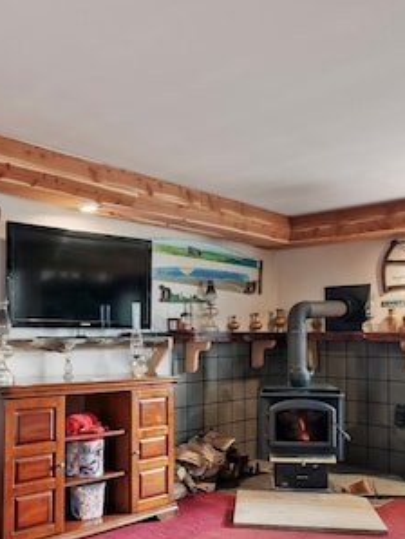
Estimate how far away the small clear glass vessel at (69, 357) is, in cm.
368.8
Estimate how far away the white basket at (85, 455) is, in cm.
355.3
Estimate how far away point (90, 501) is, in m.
3.578
